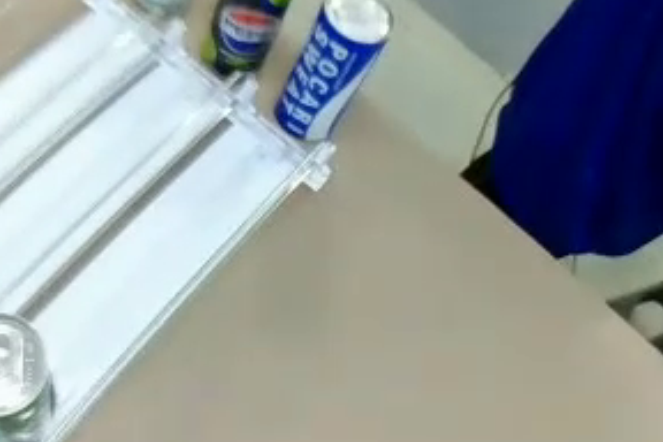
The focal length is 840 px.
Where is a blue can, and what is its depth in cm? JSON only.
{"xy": [351, 31], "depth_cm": 54.8}
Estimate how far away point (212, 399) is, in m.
0.550
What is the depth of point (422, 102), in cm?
190.8
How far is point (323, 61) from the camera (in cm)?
57.3
